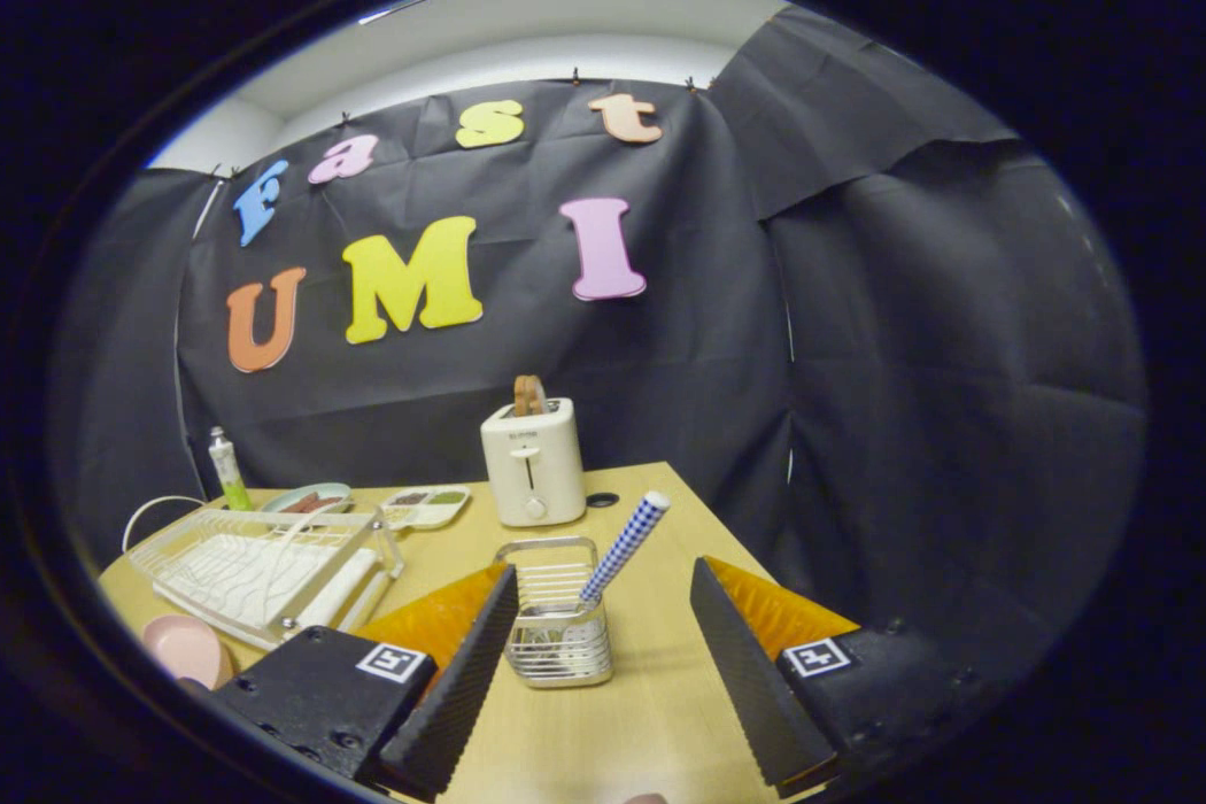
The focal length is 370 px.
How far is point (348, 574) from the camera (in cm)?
31.7
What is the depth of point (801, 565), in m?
0.823
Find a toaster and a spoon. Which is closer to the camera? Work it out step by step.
Toaster: pixel (533, 462), depth ≈ 45.9 cm
Spoon: pixel (625, 544), depth ≈ 19.0 cm
Depths: 19.0 < 45.9
Closer to the camera: spoon
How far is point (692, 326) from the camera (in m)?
0.826
